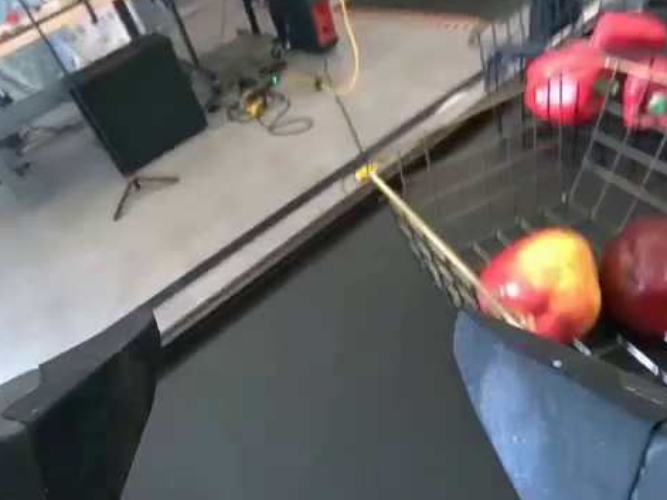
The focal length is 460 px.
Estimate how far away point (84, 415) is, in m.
0.070
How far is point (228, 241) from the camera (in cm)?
191.8
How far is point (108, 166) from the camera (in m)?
2.780
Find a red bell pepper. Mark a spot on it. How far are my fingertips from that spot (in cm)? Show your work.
Where the fingertips would meet: pixel (311, 330), depth ≈ 11.0 cm
Red bell pepper: pixel (568, 75), depth ≈ 48.1 cm
Forward = object depth - fingertip depth = 48.1 - 11.0 = 37.1 cm
Right of the fingertips ≈ 30.8 cm
Down from the fingertips ≈ -20.4 cm
Straight-line distance = sqrt(forward^2 + right^2 + down^2) = sqrt(37.1^2 + 30.8^2 + (-20.4)^2) = 52.4 cm
